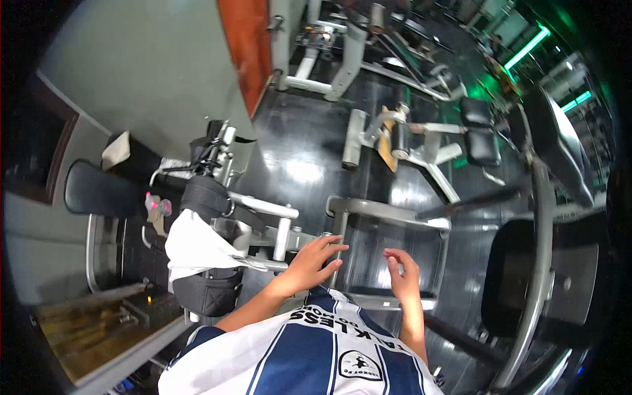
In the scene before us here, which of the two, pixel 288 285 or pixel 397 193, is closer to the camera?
pixel 288 285

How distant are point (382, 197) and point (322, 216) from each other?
50.0 cm

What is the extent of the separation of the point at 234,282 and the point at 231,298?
0.05 meters

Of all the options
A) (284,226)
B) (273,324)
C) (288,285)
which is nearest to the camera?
(273,324)

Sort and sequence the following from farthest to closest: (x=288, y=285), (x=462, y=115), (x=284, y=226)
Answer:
(x=462, y=115) → (x=284, y=226) → (x=288, y=285)

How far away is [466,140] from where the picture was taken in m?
0.93

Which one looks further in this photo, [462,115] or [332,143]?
[332,143]

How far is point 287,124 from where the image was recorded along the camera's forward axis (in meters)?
1.51

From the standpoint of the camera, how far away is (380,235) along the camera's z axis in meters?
1.43

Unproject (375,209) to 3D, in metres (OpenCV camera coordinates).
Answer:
(0.429, 0.017, 1.366)

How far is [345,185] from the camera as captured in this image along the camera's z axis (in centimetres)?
150.1

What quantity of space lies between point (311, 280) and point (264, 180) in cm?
115.3

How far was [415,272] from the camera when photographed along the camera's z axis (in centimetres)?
38.2

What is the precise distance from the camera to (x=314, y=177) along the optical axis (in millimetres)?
1448

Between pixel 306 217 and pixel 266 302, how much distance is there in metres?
1.05

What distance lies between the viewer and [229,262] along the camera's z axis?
0.39 metres

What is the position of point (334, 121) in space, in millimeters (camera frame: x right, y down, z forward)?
(161, -676, 1481)

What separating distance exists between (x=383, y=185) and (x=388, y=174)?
107 mm

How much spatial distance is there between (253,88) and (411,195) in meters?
1.52

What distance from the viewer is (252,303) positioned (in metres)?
0.37

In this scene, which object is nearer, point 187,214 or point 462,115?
point 187,214

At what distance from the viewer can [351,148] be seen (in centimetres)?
146.1

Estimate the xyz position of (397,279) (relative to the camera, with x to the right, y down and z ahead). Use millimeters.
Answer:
(179, 155, 388)
